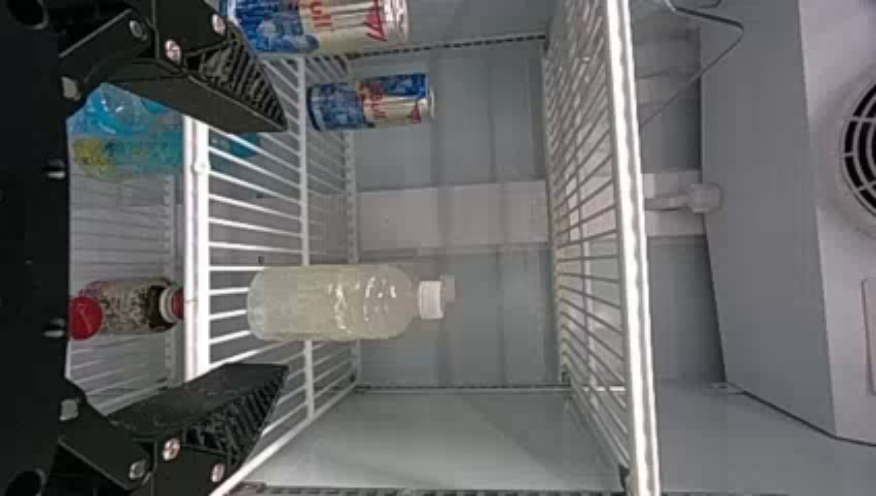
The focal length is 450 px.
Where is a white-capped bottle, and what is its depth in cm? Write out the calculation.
Location: (317, 302)
Opposite edges: (248, 302), (443, 302)
Span in pixels = 443 - 248 = 195 px
Real span ≈ 14.8 cm
Distance = focal length · real span / span in pixels = 450 · 14.8 / 195 = 34.2 cm
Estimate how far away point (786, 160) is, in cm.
41.9
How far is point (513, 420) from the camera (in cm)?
46.7
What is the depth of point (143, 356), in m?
0.608
